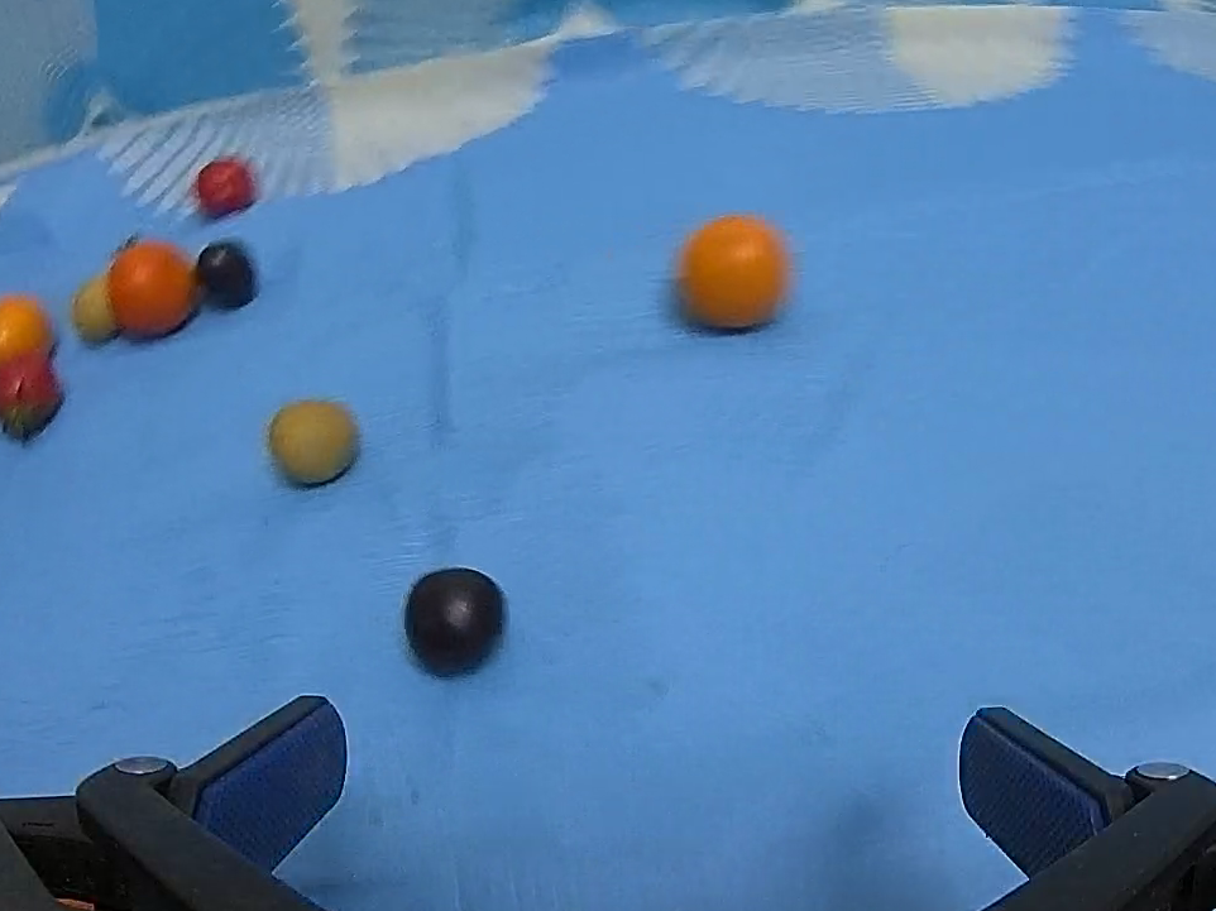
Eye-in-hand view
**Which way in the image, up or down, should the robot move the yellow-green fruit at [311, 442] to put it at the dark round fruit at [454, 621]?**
Down

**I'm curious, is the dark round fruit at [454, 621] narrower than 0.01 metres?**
No

